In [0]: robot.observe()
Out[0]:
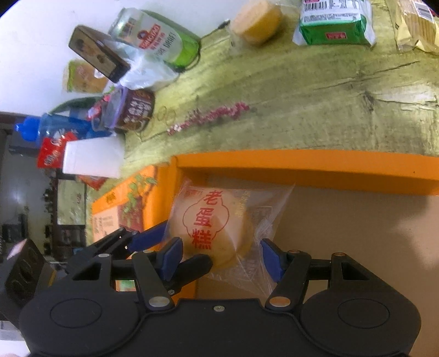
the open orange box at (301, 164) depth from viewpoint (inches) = 6
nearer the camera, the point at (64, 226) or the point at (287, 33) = point at (287, 33)
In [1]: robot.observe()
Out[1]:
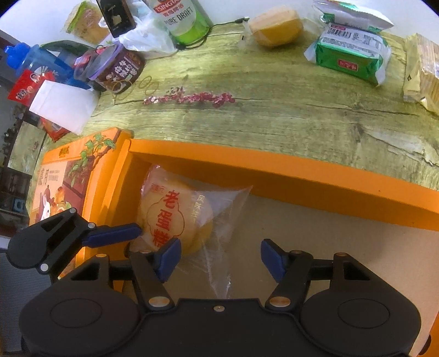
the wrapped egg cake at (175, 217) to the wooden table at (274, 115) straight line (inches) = 6
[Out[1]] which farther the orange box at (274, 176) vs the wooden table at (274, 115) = wooden table
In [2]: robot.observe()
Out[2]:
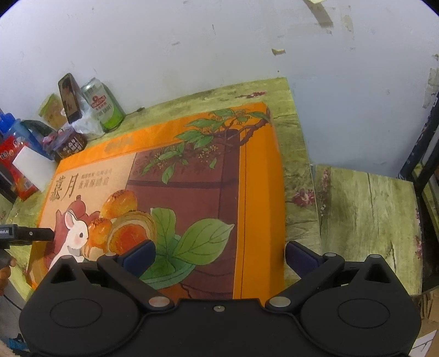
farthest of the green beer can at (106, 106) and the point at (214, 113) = green beer can at (106, 106)
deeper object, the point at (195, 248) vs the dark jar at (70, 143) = dark jar at (70, 143)
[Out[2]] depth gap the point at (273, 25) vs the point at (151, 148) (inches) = 3
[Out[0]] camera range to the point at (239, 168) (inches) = 7
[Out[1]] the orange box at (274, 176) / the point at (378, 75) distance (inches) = 7
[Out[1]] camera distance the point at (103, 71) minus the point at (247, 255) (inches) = 4
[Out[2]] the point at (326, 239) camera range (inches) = 19
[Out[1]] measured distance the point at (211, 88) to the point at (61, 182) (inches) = 13
